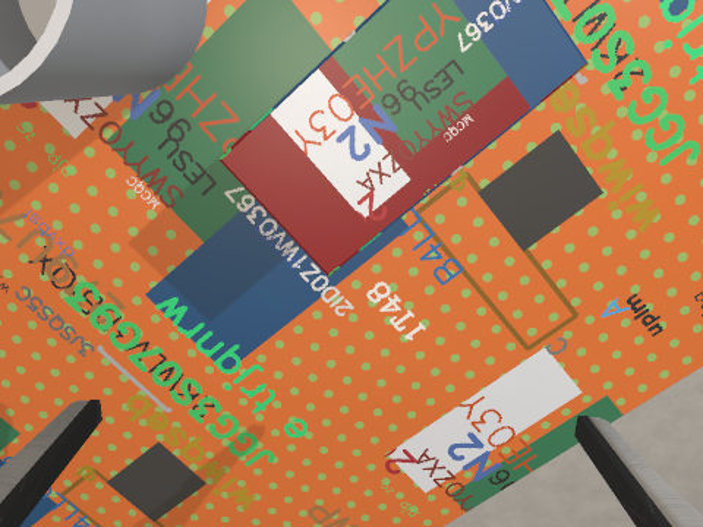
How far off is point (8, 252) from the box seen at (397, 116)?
approximately 186 mm
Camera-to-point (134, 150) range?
approximately 213 mm
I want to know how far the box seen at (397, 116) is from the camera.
approximately 137 mm
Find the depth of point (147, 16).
approximately 144 mm
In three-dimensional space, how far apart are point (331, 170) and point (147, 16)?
approximately 66 mm
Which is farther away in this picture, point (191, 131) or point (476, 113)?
point (191, 131)
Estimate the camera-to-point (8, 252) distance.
approximately 227 mm
